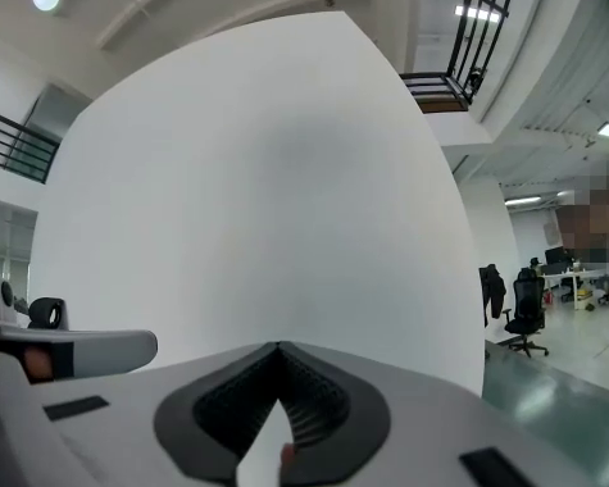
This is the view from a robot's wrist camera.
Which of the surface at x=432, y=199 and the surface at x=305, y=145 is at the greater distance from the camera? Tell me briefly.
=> The surface at x=305, y=145, by depth.
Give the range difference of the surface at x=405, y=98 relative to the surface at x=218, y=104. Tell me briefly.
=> My estimate is -10.5 cm.
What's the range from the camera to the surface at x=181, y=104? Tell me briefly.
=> It's roughly 45.5 cm from the lens.
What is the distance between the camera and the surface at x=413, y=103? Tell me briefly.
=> Close to 29.4 cm.
